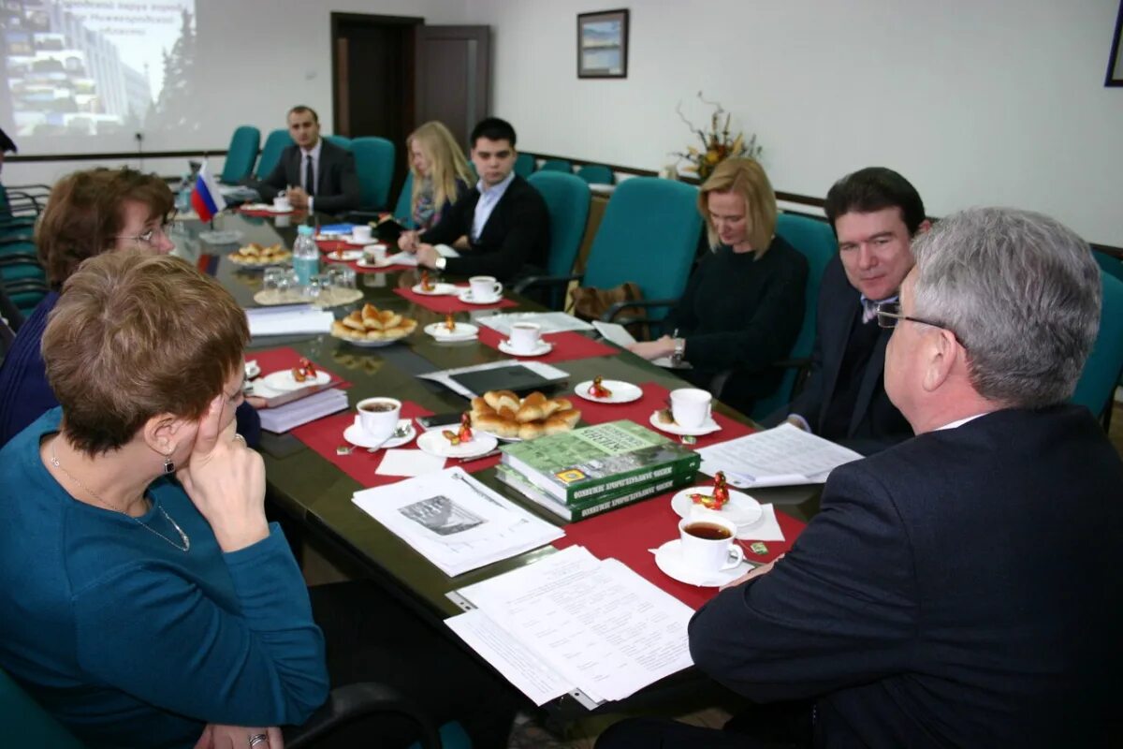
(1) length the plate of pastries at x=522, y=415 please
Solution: Around 0.21 m
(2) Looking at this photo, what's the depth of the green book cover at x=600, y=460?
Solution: Around 2.04 m
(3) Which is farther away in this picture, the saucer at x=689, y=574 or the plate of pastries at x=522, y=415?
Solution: The plate of pastries
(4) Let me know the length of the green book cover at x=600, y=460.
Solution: Around 0.34 m
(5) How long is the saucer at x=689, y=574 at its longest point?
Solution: Around 0.13 m
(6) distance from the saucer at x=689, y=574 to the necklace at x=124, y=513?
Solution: Around 0.82 m
